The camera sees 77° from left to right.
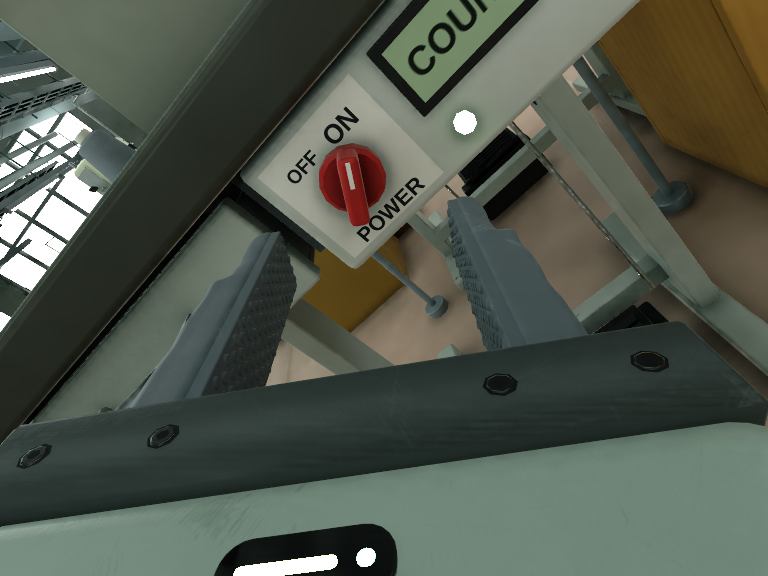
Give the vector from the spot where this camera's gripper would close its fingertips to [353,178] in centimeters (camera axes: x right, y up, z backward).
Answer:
(-0.8, 3.3, -3.4)

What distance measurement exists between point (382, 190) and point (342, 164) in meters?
0.033

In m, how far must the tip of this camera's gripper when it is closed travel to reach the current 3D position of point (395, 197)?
0.079

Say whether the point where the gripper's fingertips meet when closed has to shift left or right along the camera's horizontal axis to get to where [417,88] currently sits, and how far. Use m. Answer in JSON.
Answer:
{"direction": "right", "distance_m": 0.022}

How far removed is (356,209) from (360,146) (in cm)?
3.3

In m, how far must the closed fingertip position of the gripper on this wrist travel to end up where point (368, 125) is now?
0.081

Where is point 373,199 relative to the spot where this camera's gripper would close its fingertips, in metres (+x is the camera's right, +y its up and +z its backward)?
(0.000, 0.028, -0.059)

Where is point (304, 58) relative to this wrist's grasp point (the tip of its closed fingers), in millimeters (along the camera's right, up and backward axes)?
(-29, 82, -23)

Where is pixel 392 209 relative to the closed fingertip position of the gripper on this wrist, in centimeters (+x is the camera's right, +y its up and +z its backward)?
(1.0, 2.6, -7.5)

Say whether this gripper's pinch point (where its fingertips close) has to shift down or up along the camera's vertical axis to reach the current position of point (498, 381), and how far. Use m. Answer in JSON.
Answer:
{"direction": "down", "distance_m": 0.030}

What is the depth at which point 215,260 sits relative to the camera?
0.273 metres

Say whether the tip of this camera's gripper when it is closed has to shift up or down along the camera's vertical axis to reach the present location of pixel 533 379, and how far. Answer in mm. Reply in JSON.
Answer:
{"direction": "down", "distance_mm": 30}

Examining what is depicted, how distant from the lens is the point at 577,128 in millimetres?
600

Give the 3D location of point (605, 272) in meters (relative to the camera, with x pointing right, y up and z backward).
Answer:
(0.479, 0.034, -1.041)

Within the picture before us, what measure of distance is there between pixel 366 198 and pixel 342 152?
0.027 m

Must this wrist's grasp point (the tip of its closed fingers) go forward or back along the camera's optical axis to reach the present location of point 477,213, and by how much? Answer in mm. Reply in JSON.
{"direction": "back", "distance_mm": 26}

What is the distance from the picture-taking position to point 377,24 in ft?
0.705

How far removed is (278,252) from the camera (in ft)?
0.568

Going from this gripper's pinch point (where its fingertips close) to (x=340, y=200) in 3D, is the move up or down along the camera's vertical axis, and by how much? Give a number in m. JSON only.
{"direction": "up", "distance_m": 0.027}

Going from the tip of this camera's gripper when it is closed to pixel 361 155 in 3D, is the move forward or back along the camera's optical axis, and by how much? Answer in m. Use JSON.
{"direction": "forward", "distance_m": 0.047}
